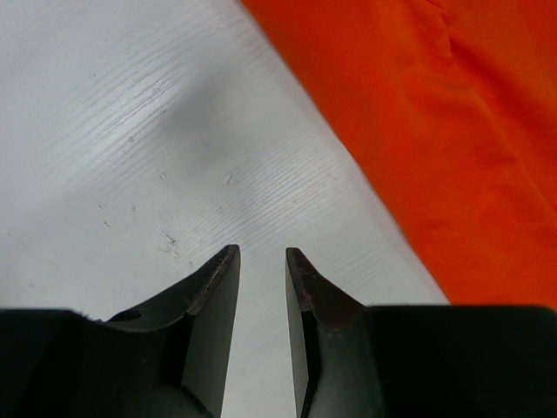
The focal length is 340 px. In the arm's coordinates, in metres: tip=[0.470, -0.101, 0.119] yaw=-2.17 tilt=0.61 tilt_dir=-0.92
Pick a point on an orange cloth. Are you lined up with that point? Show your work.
Orange cloth: pixel (436, 91)
Spot straight below the gripper: (238, 198)
Gap right in the image ≈ 0.128 m
Gap up in the image ≈ 0.072 m
Image right, in the arm's axes = (cos(yaw), sin(yaw)) = (cos(-2.17), sin(-2.17)) = (-0.564, -0.826)
Image up, in the arm's axes = (-sin(yaw), cos(yaw)) = (0.826, -0.564)
Move = gap right × image right + gap up × image up = 0.128 × (-0.564, -0.826) + 0.072 × (0.826, -0.564) = (-0.013, -0.146) m
Goal = tip + move = (0.470, -0.101) + (-0.013, -0.146) = (0.457, -0.247) m
Length of the move = √((-0.013)² + (-0.146)²) = 0.147 m
Lined up (within 0.02 m)? 0.147 ≥ 0.02, so no
